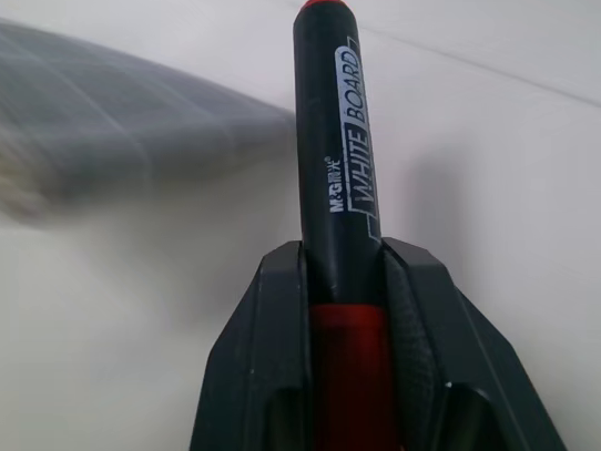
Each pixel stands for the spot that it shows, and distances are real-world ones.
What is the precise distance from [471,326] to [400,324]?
0.012 meters

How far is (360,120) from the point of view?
101 millimetres

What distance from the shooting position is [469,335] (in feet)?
0.204

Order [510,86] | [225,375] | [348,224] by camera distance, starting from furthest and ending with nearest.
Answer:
[510,86], [348,224], [225,375]

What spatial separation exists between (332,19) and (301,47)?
11mm

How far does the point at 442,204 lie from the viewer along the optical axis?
0.159m

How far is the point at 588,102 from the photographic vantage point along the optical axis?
192 millimetres

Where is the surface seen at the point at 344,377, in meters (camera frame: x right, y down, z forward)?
(0.007, 0.025, 0.072)

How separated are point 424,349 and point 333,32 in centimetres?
8.2

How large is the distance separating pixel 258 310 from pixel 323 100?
0.055 meters

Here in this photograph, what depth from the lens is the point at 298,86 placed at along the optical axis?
10.8 centimetres

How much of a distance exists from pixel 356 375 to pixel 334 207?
33mm

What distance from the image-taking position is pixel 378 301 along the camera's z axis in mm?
80

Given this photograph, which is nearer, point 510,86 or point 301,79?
point 301,79

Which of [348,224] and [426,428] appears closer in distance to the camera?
[426,428]

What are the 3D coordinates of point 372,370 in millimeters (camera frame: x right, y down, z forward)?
(12, 24, 72)

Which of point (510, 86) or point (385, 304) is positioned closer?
point (385, 304)

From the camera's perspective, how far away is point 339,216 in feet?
0.288

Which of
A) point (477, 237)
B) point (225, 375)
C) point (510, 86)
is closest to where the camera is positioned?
point (225, 375)

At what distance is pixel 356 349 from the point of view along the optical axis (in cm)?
7.3

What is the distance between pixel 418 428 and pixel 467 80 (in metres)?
0.191

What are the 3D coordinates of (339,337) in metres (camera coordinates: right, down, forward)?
(0.007, 0.019, 0.074)

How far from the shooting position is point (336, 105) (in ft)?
0.328
